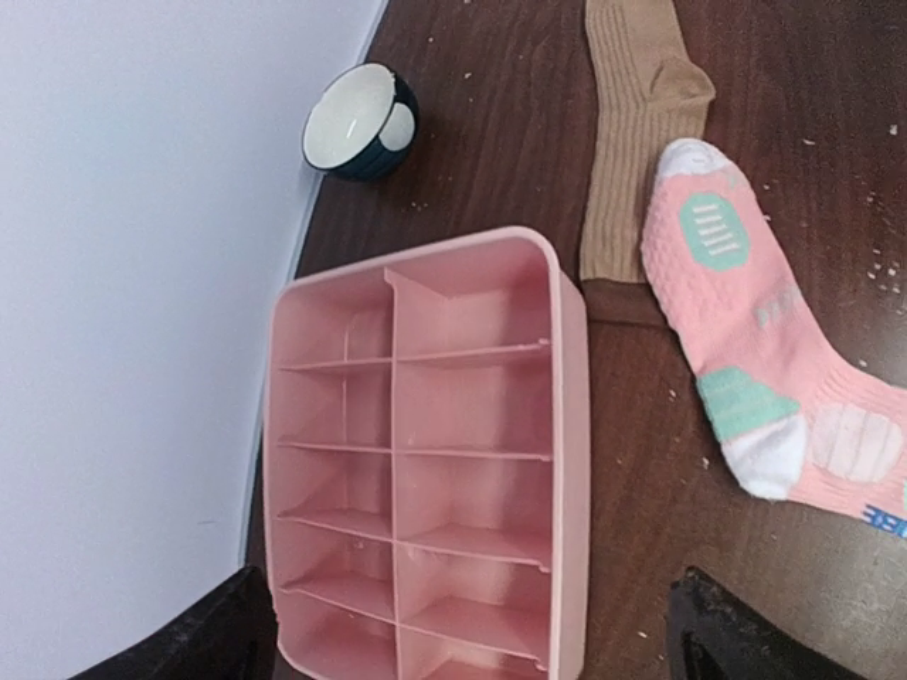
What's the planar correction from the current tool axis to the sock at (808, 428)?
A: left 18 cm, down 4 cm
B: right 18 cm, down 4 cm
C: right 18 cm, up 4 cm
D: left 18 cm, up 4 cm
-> B: right 18 cm, down 4 cm
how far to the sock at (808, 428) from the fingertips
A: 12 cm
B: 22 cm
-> B: 22 cm
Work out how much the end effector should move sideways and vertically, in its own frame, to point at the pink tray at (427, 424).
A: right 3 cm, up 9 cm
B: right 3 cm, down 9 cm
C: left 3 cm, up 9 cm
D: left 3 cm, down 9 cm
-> D: left 3 cm, down 9 cm
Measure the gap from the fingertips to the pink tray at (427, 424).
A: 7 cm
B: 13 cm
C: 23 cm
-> C: 23 cm
